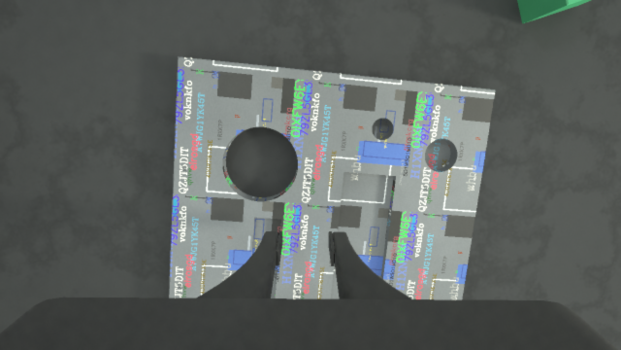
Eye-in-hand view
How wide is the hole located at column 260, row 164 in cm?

4cm

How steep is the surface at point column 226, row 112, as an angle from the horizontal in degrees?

0°

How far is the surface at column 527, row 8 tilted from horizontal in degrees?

90°

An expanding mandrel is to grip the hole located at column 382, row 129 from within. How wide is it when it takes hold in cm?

1cm

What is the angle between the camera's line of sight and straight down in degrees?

9°

